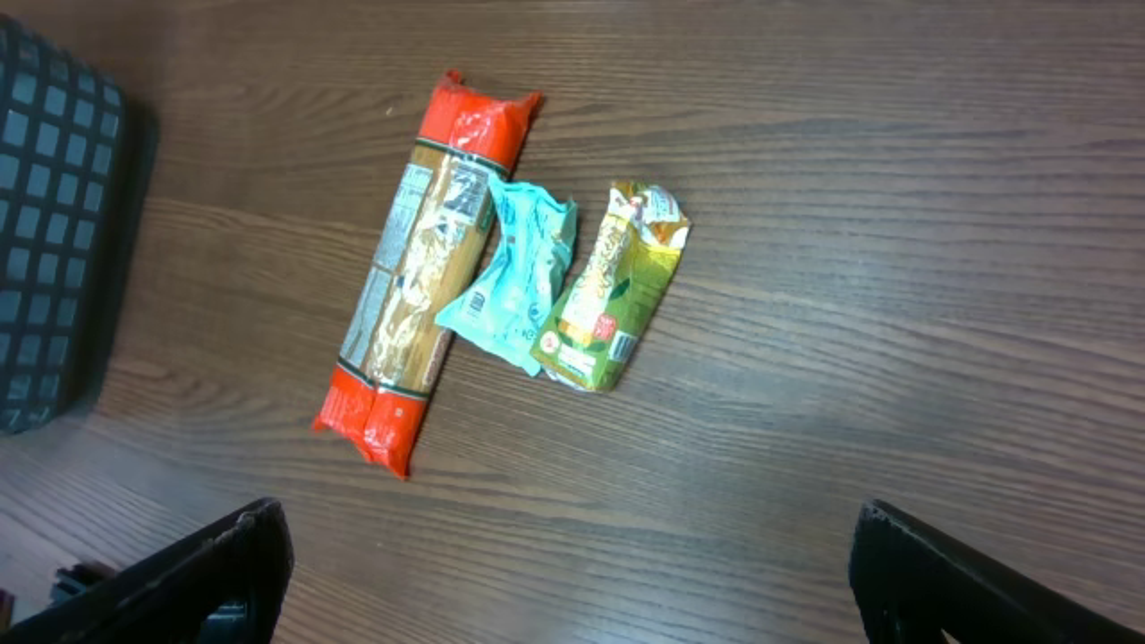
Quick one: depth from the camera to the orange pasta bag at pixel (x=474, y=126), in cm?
42.7 centimeters
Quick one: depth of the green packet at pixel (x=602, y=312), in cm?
36.6 centimeters
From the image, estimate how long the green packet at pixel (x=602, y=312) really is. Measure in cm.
14.0 centimeters
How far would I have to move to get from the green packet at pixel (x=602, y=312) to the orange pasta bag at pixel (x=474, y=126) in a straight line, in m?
0.176 meters
